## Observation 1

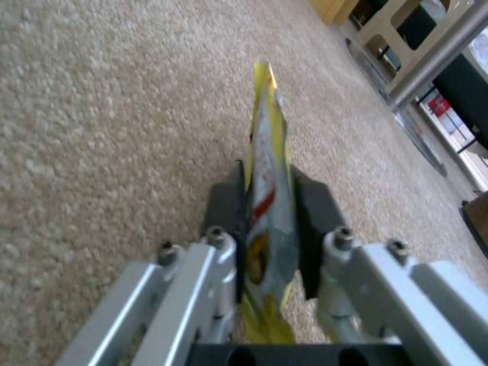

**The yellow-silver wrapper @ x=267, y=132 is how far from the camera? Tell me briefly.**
Around 4.7 inches.

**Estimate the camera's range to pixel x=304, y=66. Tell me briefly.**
Estimated at 15.5 inches.

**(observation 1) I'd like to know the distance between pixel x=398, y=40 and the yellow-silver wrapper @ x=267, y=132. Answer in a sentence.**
That's roughly 60.1 inches.

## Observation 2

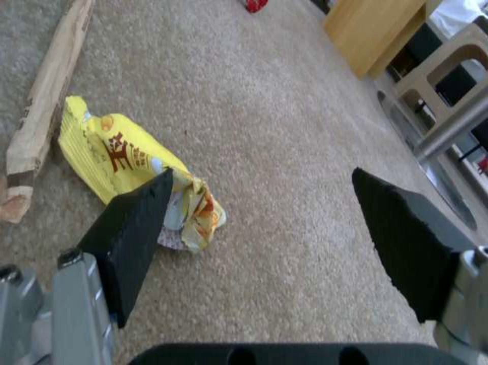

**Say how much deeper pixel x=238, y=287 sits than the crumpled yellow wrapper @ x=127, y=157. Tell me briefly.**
About 1.3 inches further away.

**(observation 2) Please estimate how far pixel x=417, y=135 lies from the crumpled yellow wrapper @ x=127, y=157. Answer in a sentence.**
I'd say 53.0 inches.

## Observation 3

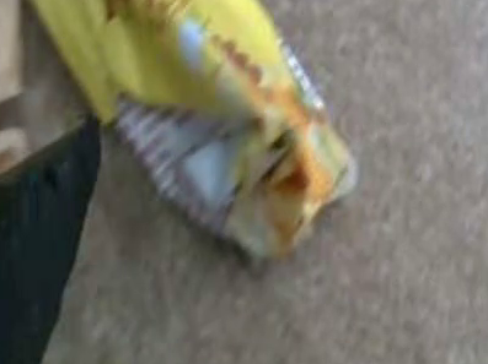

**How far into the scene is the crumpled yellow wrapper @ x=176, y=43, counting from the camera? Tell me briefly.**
5.7 inches, roughly.

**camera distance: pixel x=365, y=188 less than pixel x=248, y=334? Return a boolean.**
False

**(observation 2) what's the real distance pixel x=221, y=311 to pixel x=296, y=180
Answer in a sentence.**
It's about 6.7 inches.

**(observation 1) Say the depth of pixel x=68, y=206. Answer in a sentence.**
Pixel x=68, y=206 sits about 3.6 inches away.

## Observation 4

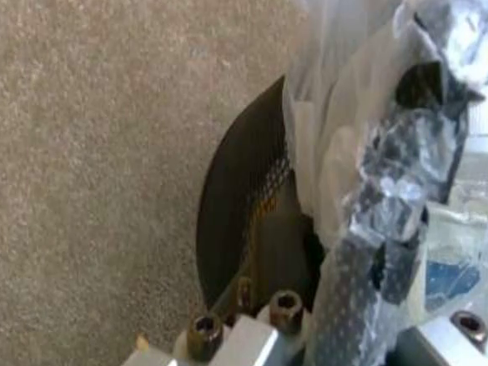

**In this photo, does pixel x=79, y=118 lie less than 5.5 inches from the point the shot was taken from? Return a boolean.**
False

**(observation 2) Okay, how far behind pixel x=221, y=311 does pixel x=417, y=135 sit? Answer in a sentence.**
That's about 38.9 inches.

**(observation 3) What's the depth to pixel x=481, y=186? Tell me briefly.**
About 9.3 inches from the camera.

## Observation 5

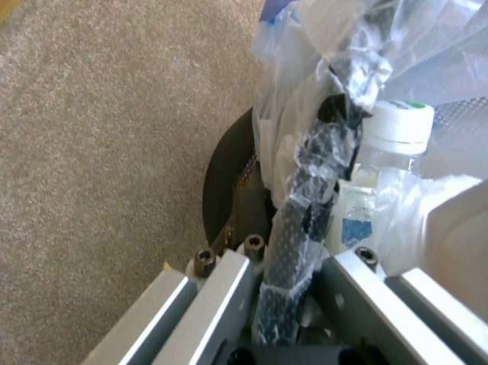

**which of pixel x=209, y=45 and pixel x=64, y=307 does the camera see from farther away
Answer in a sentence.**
The farther one is pixel x=209, y=45.

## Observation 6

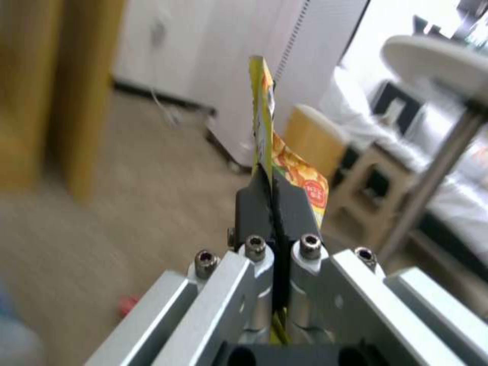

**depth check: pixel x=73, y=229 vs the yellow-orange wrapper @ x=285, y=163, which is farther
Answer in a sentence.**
That's pixel x=73, y=229.

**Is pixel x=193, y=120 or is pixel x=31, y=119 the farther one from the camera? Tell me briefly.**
Pixel x=193, y=120, I'd say.

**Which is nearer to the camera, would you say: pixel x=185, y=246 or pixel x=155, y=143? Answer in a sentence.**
Pixel x=185, y=246 is closer to the camera.

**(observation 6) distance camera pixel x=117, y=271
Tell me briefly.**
Depth: 21.9 inches.

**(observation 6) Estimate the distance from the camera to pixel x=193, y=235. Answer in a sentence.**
I'd estimate 31.0 inches.

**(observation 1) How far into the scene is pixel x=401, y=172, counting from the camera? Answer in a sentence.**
That's 18.6 inches.

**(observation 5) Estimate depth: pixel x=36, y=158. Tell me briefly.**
Maybe 10.7 inches.

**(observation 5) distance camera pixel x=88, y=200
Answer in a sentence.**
Its depth is about 11.3 inches.

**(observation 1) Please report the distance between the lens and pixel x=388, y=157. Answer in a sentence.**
It's about 18.4 inches away.

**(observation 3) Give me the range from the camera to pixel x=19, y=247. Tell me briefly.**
3.6 inches from the camera.

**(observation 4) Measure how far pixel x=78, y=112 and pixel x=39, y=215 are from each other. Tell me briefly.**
2.8 inches or so.

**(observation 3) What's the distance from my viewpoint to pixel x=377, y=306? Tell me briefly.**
Roughly 7.0 inches.

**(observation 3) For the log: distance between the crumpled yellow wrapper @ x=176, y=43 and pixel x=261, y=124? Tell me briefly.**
roughly 1.0 inches

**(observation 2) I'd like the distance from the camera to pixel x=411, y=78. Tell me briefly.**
Depth: 56.3 inches.

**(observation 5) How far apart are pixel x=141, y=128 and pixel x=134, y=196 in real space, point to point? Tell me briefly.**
Estimated: 2.7 inches.

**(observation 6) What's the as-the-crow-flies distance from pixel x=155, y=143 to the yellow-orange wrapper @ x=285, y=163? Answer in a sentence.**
My estimate is 39.5 inches.

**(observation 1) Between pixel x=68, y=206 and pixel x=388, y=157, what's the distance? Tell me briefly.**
Roughly 20.1 inches.

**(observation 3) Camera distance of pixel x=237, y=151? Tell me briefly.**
Estimated at 5.8 inches.

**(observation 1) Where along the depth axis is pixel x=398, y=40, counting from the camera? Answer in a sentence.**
That's 51.0 inches.

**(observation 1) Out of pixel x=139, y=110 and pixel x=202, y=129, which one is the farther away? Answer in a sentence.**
It's pixel x=202, y=129.

